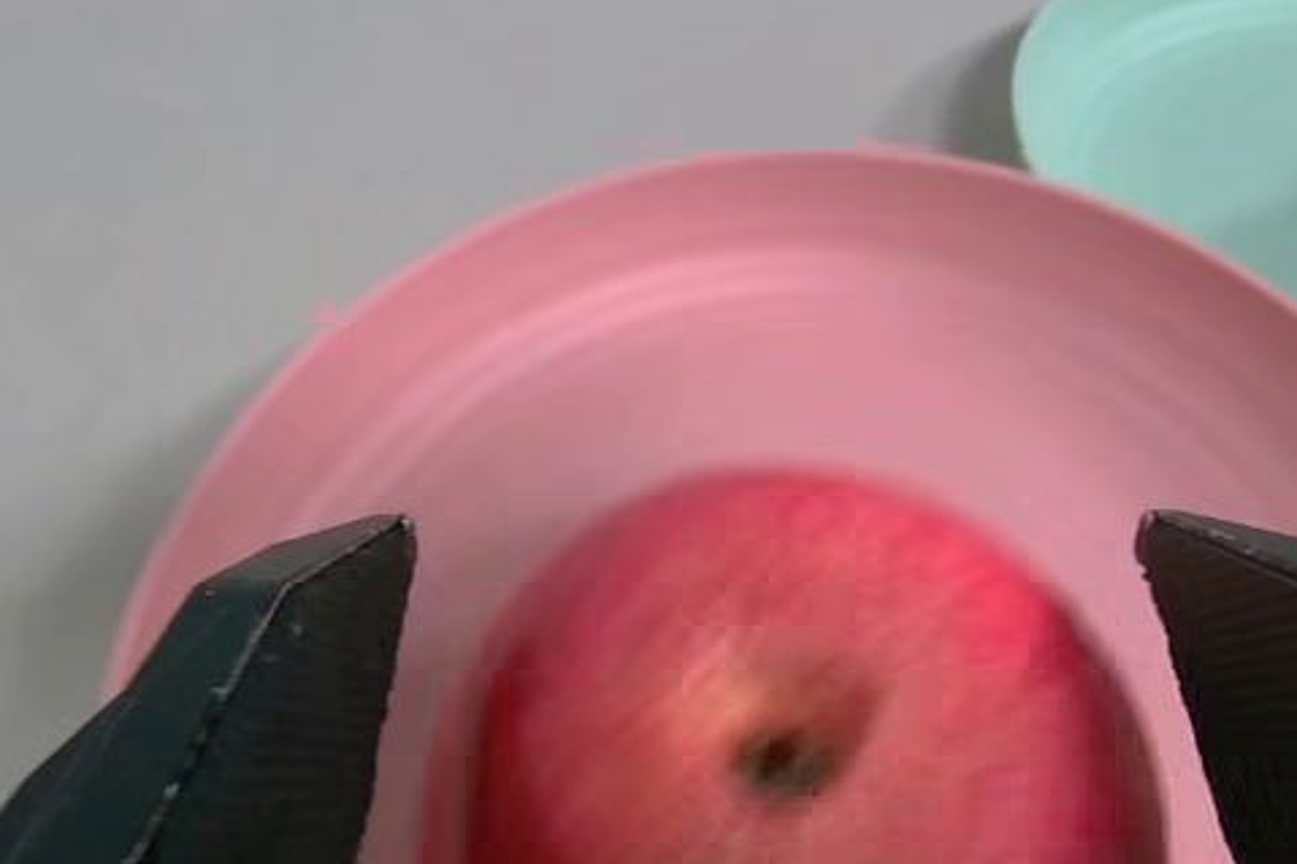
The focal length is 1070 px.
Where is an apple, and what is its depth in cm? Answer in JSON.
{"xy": [792, 808], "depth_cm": 8.5}
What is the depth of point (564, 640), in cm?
9.7
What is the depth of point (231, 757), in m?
0.064
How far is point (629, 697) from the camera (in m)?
0.090
